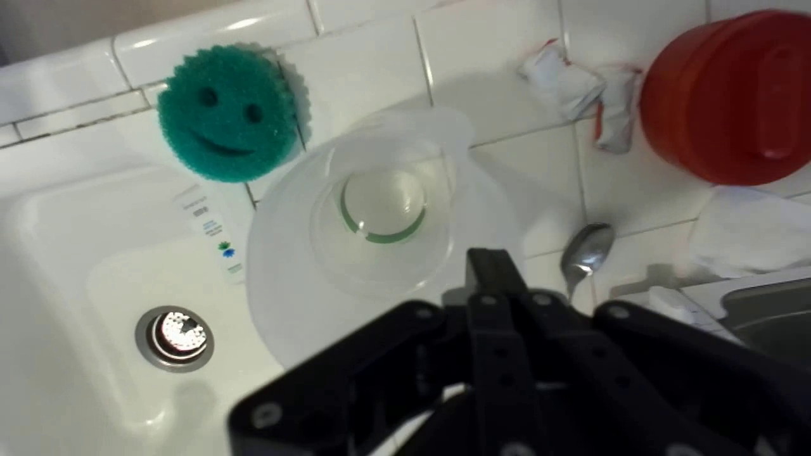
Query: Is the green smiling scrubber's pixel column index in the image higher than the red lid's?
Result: no
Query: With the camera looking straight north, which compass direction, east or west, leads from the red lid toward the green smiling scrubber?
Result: west
